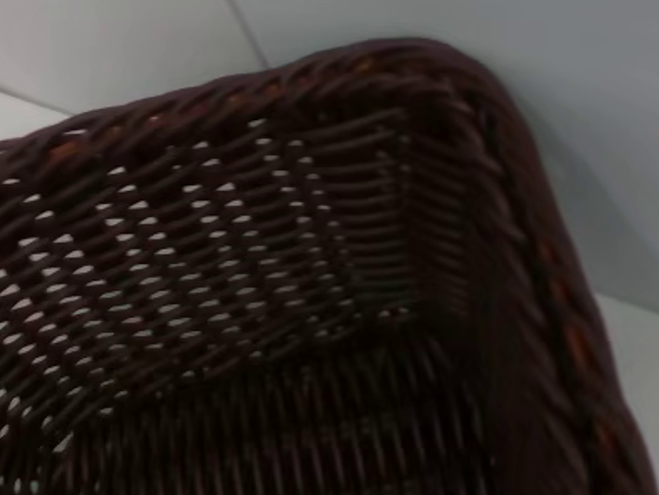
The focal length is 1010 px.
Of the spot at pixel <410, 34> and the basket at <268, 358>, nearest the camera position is the spot at pixel <410, 34>.
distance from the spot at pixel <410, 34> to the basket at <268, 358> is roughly 5.2 inches
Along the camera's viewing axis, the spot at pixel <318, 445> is 12.0 inches out.
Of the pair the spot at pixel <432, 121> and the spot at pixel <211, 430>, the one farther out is the spot at pixel <211, 430>.
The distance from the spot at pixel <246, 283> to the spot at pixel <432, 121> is 3.8 inches.
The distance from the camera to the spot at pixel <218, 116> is 10.0 inches.
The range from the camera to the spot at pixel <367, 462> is 11.8 inches.
